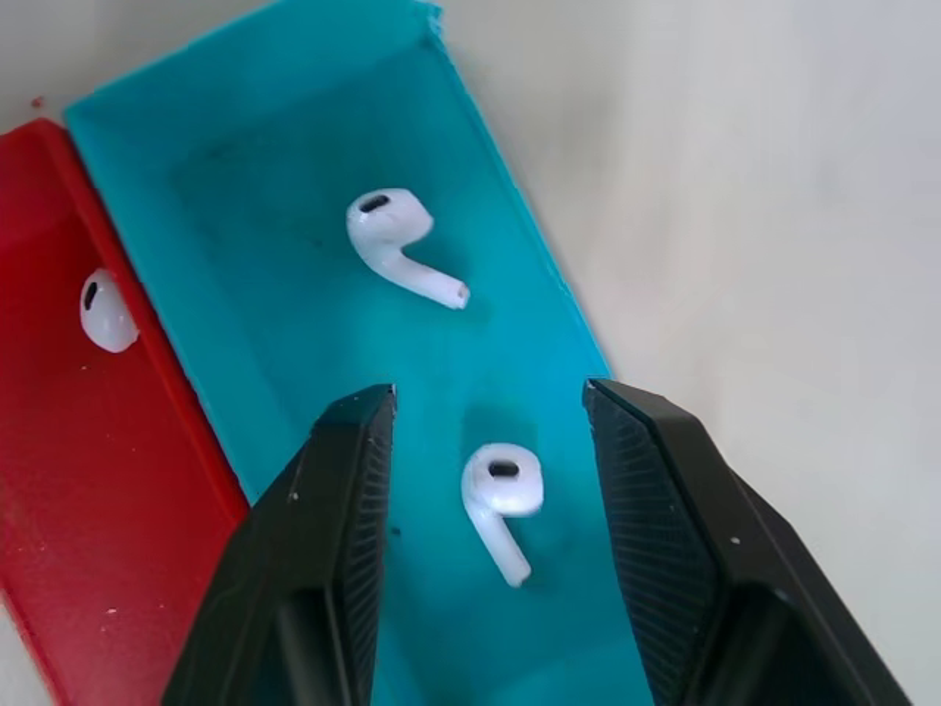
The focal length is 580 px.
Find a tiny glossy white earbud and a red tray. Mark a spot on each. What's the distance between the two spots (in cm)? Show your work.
Tiny glossy white earbud: pixel (96, 290), depth ≈ 14.2 cm
Red tray: pixel (119, 603), depth ≈ 15.1 cm
Gap in the image plane ≈ 8.1 cm
Depth gap = 15.1 - 14.2 = 0.9 cm
Total distance = sqrt(gap in the image plane^2 + depth gap^2) = sqrt(8.1^2 + 0.9^2) = 8.1 cm
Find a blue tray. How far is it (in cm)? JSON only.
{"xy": [269, 116], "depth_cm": 15.5}
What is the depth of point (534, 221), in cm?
15.1
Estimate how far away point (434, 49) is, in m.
0.150
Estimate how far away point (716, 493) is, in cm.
6.4
